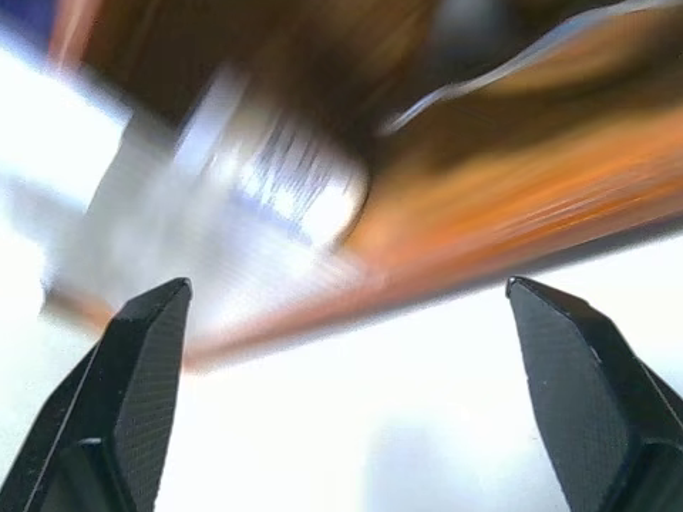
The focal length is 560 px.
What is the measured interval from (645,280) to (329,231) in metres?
0.142

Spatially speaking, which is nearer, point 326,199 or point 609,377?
point 609,377

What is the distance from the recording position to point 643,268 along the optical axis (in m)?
0.165

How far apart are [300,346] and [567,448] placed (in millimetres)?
233

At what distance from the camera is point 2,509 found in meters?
0.060

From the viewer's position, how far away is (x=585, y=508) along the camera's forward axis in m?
0.081

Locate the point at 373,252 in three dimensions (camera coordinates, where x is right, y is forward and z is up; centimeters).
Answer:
(1.5, 27.1, 0.2)

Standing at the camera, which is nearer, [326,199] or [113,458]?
[113,458]

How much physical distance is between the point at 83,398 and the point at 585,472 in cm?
7.1

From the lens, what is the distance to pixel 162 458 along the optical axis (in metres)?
0.084

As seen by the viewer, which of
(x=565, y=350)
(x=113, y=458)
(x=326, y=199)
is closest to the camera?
(x=113, y=458)

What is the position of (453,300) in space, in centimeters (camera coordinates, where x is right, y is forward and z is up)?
(4.6, 23.7, -1.9)

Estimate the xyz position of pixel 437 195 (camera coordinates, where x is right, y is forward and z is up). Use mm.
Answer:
(40, 237, 25)

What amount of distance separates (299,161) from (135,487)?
0.605 feet

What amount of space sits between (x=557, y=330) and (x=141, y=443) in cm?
6.8

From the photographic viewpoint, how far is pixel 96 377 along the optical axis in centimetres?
7.4

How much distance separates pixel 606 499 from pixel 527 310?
0.039 meters

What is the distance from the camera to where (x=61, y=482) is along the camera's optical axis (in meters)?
0.063

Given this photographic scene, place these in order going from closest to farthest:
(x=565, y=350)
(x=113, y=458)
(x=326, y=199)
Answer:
(x=113, y=458) < (x=565, y=350) < (x=326, y=199)

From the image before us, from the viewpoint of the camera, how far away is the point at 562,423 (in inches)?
3.55

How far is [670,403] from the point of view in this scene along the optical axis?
2.99 inches

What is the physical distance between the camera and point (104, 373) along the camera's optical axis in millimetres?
75

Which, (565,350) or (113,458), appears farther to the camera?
(565,350)
